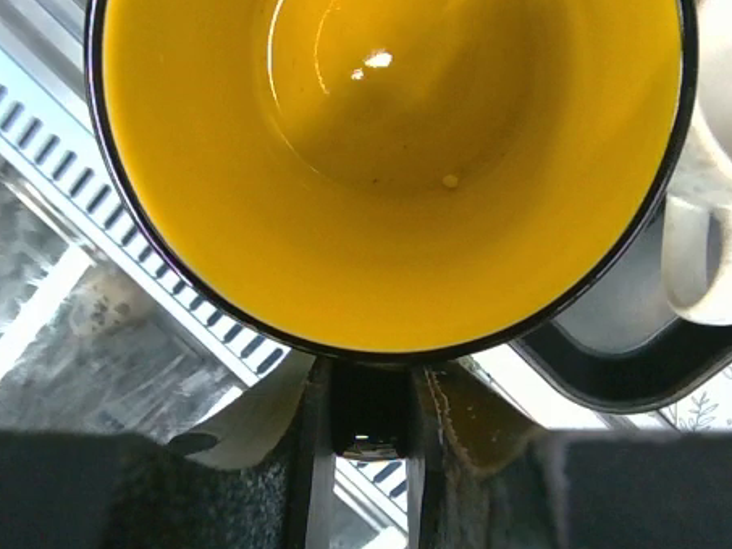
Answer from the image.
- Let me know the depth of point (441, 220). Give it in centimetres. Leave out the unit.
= 13.0
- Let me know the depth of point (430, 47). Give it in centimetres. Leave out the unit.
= 12.9
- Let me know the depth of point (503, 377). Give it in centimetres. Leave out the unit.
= 27.6
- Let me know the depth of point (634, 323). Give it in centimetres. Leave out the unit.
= 26.5
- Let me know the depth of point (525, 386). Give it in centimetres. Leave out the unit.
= 27.5
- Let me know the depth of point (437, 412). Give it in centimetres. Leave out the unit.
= 8.8
